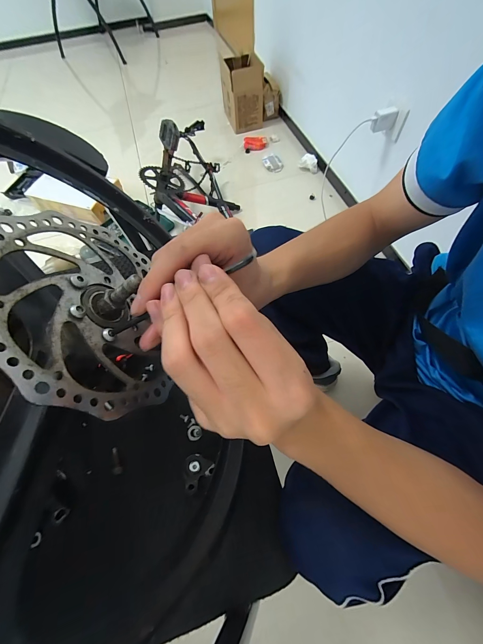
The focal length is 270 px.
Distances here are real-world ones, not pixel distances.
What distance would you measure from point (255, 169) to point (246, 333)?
51.99 inches

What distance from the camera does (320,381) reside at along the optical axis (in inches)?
27.41

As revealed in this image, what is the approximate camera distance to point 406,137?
77.4 centimetres

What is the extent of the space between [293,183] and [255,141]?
32.8 cm

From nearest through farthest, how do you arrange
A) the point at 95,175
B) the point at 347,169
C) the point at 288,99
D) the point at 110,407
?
the point at 110,407, the point at 95,175, the point at 347,169, the point at 288,99

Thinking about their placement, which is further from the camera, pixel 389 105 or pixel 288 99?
pixel 288 99

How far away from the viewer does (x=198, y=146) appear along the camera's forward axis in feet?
4.059

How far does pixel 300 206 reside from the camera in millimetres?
1118

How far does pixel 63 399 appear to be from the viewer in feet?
0.471

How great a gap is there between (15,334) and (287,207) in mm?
1114

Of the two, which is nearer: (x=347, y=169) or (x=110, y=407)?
(x=110, y=407)

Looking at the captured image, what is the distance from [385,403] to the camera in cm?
39.3

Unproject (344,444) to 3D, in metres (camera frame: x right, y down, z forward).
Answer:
(0.071, 0.085, 0.184)

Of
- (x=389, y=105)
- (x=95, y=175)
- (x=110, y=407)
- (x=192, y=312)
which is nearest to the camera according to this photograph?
(x=192, y=312)

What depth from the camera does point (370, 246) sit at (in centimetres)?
33.9

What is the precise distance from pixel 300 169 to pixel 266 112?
0.453 m

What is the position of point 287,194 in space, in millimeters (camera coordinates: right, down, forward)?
(199, -546, 1144)

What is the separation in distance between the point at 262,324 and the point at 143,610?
0.650 ft

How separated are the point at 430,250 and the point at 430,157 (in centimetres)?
27.1

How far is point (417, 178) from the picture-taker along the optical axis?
0.270 m

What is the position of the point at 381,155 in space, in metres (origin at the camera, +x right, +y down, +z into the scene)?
(0.441, -0.525, 0.841)

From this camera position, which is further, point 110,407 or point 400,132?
point 400,132

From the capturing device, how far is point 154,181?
918 millimetres
